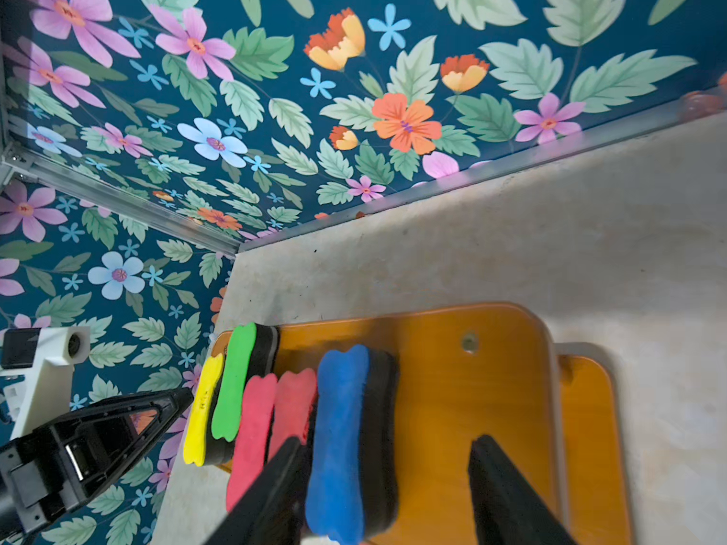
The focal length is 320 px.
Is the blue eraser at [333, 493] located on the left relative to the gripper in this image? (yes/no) yes
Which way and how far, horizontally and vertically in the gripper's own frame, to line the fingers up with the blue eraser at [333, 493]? 1.9 centimeters left; 4.7 centimeters down
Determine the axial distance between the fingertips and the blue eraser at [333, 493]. 1.7 centimeters
